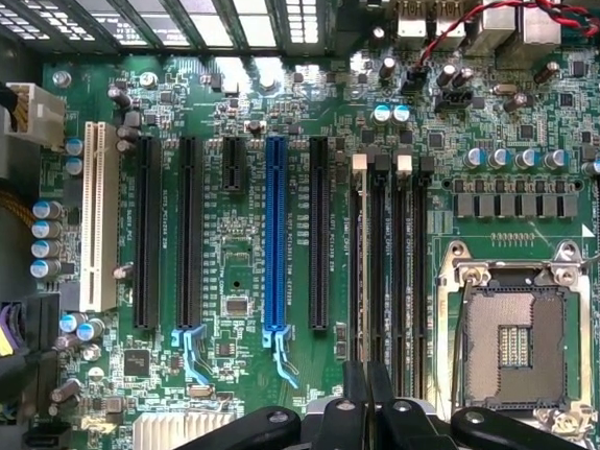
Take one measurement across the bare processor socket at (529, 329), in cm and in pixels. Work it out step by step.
Actual size: about 7.5 cm
Opposite edges: (439, 329), (589, 329)
Size in the image = 589 - 439 = 150 px
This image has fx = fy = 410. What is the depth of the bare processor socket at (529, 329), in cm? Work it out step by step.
Distance = focal length * actual size / size in the image = 410 * 7.5 / 150 = 20.5 cm
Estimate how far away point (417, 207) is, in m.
0.20
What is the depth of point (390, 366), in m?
0.20
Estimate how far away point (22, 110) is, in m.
0.17
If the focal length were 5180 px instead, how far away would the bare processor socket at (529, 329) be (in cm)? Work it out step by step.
Distance = focal length * actual size / size in the image = 5180 * 7.5 / 150 = 259.0 cm
